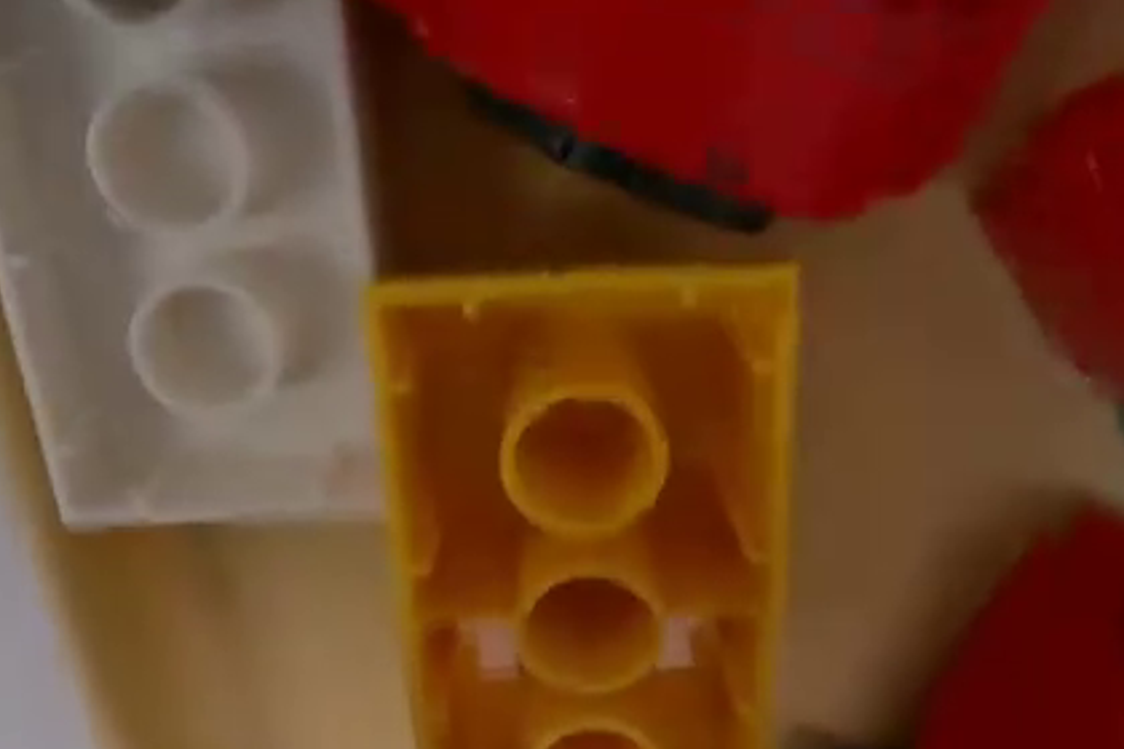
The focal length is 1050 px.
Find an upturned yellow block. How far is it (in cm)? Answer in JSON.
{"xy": [587, 552], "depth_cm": 8.9}
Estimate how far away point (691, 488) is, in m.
0.092
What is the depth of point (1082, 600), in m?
0.106
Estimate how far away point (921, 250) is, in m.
0.099
